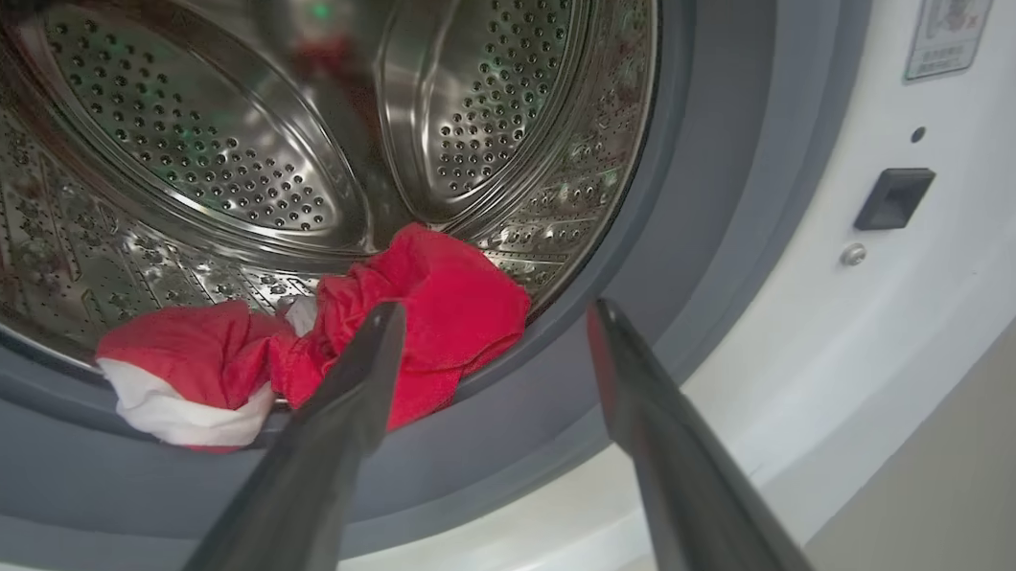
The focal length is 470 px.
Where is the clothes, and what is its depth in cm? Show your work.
Pixel: (436, 315)
Endpoints: (124, 419), (523, 286)
Span in pixels = sqrt((523 - 124)^2 + (419 - 286)^2) = 421 px
True span: about 18.2 cm
Depth = focal length * true span / span in pixels = 470 * 18.2 / 421 = 20.3 cm
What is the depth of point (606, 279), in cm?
20.0
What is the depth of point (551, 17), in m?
0.41
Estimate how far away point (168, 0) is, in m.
0.35
